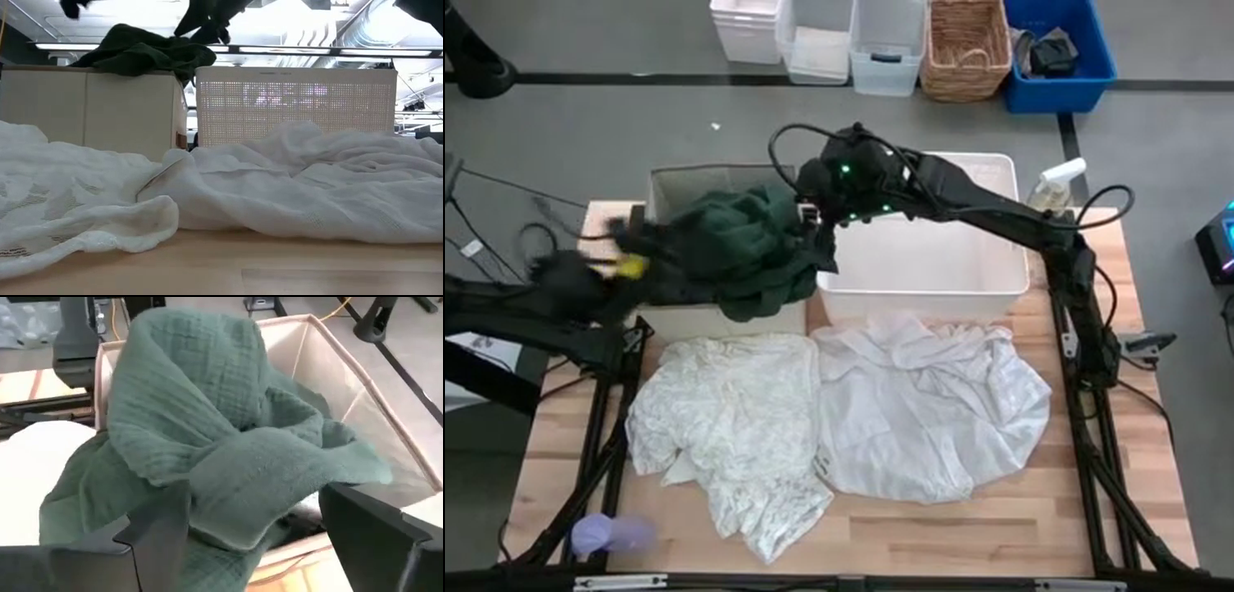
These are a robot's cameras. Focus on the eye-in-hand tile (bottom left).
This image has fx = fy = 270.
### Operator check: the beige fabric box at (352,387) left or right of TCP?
Right

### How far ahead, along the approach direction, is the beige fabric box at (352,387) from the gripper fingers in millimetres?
221 millimetres

